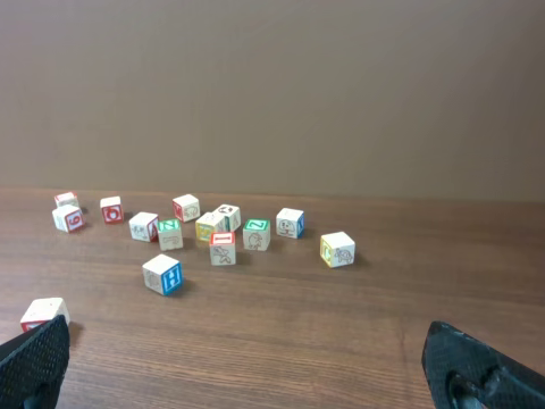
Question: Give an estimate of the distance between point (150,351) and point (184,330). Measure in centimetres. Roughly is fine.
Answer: Around 4 cm.

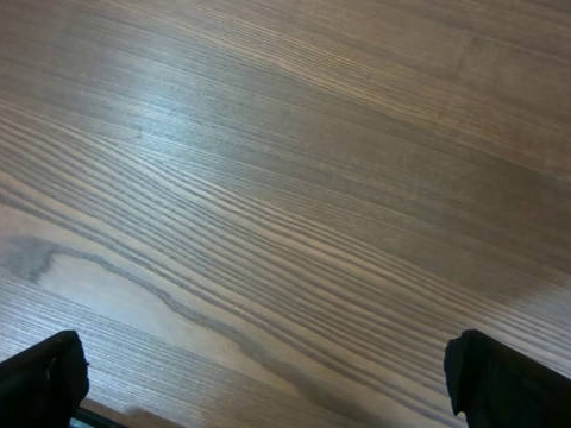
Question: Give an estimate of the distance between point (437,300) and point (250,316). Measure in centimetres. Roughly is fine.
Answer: Around 17 cm.

